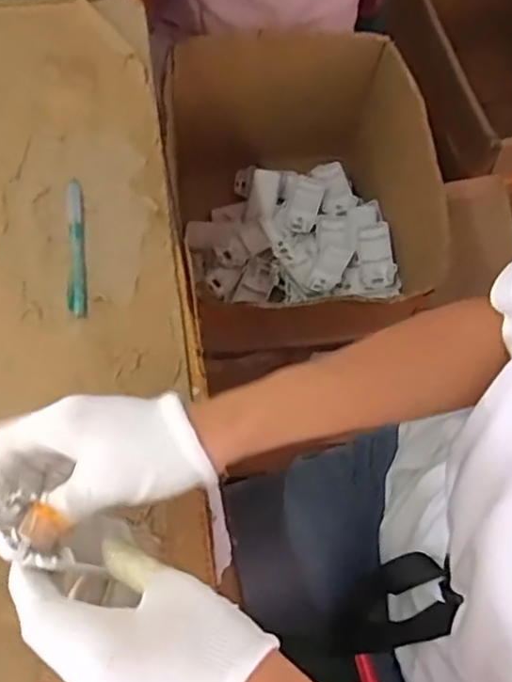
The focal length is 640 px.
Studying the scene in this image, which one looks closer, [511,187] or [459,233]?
[459,233]

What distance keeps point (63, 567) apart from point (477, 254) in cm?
83.0

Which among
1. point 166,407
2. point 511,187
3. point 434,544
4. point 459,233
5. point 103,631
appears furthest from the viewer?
point 511,187

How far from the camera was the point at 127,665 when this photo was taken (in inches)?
11.69

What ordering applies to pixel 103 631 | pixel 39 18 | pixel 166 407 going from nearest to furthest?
1. pixel 103 631
2. pixel 166 407
3. pixel 39 18

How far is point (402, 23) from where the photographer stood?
1066 mm

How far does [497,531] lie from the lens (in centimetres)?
35.0

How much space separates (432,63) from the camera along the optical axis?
1061 millimetres

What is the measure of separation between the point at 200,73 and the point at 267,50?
0.100m

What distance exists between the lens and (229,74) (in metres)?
0.856

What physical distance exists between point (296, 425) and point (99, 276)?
22.3 centimetres

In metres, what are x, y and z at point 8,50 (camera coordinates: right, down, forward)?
(-0.220, -0.255, 0.602)

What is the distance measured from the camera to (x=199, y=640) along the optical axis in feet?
1.005

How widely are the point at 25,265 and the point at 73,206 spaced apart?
6.3 cm

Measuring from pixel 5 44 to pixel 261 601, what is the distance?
0.557 metres

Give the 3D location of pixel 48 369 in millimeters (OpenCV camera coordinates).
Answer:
(-157, 24, 490)

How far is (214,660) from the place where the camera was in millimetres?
302

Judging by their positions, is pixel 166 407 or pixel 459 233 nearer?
pixel 166 407

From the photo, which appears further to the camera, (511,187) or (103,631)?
(511,187)

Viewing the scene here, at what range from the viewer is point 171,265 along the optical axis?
537 millimetres

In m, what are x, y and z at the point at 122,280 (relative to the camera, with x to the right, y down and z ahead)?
(-0.107, -0.046, 0.527)

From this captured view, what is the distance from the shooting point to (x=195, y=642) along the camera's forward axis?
30.6 centimetres

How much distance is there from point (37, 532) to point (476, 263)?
0.820 meters
